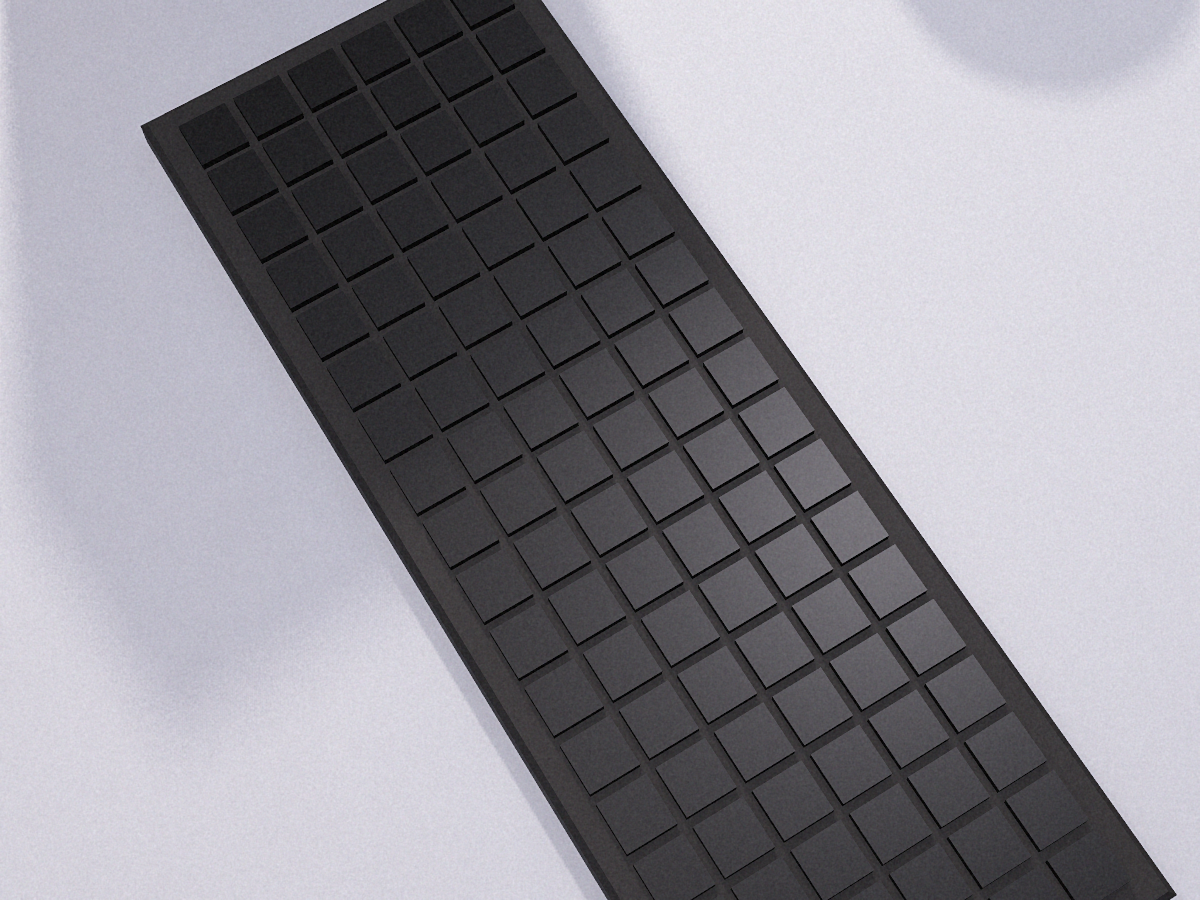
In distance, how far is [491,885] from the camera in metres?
0.566

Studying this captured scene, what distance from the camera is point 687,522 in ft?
1.924

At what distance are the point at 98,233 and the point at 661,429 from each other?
0.189m

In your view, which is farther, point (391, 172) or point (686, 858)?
point (391, 172)

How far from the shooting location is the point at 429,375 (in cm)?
60.7

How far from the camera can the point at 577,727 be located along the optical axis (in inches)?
22.34

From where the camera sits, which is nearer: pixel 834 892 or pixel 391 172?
pixel 834 892

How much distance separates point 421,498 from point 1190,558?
22.4cm

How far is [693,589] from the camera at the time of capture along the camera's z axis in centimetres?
58.2

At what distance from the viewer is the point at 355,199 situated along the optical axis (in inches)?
24.62

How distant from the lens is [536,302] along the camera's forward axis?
0.612m

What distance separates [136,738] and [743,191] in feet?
0.813

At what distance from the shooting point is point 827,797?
560mm

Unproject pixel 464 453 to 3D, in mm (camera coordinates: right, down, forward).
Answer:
(-39, 1, 595)

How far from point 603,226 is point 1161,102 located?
0.186m

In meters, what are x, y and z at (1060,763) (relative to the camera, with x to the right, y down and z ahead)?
(0.126, 0.086, 0.563)

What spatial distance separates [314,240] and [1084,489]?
0.794 feet

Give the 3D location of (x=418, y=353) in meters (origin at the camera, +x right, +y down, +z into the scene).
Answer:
(-0.053, -0.028, 0.606)

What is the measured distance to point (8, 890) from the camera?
1.856 feet

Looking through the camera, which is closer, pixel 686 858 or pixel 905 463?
pixel 686 858

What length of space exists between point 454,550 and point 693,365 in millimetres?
90
